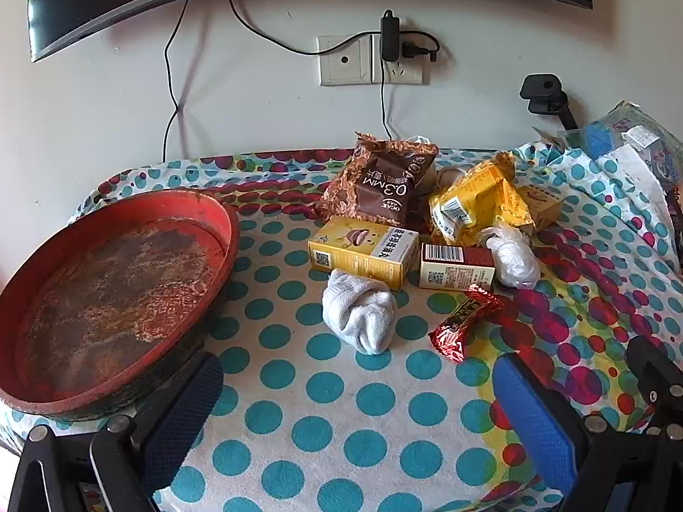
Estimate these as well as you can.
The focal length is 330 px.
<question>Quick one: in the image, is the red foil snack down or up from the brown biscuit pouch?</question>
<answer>Down</answer>
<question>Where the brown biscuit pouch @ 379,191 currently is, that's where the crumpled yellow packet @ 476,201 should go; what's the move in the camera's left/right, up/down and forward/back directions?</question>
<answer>0.086 meters left / 0.017 meters up / 0.046 meters forward</answer>
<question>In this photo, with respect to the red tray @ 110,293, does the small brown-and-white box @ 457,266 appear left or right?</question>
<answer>Right</answer>
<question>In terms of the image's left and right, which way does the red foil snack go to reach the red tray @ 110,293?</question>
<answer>Left</answer>
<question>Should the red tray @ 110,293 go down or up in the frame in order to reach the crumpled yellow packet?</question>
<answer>Up</answer>
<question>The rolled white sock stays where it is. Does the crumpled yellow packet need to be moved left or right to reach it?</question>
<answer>Left</answer>
